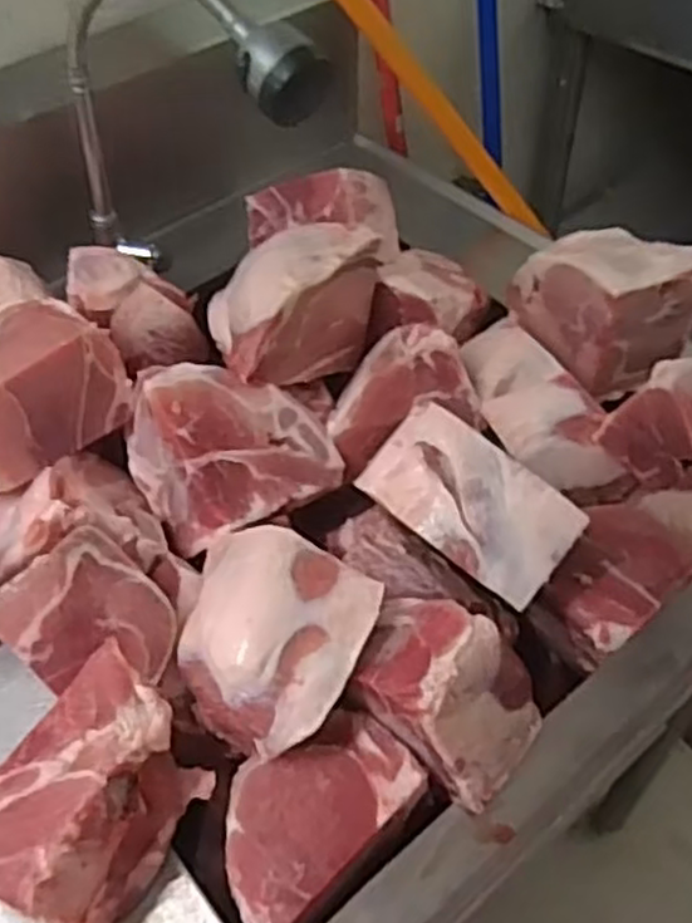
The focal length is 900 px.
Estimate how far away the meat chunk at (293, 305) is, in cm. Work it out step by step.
Edges: (208, 305), (372, 304)
Real size ≈ 14.0 cm
Apparent size = √((372 − 208)² + (305 − 304)²) = 164 px
Depth = focal length × real size ÷ apparent size = 900 × 14.0 ÷ 164 = 76.8 cm
